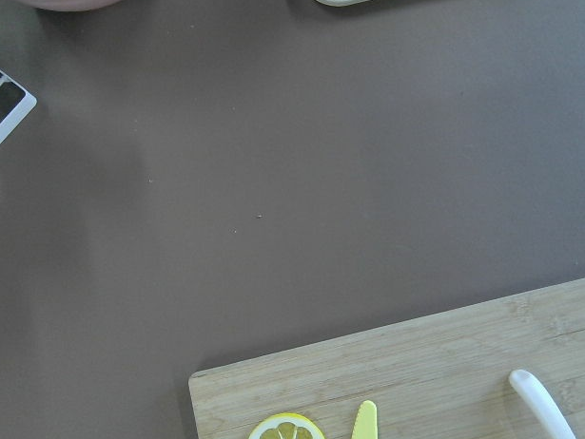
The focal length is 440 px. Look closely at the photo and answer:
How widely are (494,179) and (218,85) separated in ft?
0.780

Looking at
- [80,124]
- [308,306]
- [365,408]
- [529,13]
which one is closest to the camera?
[365,408]

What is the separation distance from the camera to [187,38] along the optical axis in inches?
14.81

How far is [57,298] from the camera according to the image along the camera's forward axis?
1.088ft

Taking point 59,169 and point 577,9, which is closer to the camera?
point 59,169

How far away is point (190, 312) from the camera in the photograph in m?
0.332

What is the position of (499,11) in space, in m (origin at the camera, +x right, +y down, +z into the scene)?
(0.181, -0.182, 0.387)

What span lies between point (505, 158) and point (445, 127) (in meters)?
0.054

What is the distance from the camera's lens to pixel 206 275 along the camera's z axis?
0.338 meters

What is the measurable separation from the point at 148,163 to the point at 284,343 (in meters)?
0.177

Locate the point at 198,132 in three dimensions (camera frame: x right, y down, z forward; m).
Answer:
(-0.077, -0.071, 0.360)

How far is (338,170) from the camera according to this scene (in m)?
0.356

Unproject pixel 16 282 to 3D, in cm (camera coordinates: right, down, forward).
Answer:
(-20.9, 4.8, 33.3)

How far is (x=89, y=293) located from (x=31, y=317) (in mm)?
46

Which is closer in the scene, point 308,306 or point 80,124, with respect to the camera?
point 308,306

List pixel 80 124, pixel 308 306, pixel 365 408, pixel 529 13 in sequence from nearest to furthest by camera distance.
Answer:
pixel 365 408, pixel 308 306, pixel 80 124, pixel 529 13

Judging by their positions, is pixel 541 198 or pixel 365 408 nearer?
pixel 365 408

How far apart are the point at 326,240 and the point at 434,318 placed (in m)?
0.097

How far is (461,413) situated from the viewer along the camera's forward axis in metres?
0.309

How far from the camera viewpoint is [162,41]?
1.231 feet

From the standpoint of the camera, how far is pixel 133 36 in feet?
1.232

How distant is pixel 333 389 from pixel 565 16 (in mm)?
372

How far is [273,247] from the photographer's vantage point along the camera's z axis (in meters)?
0.343
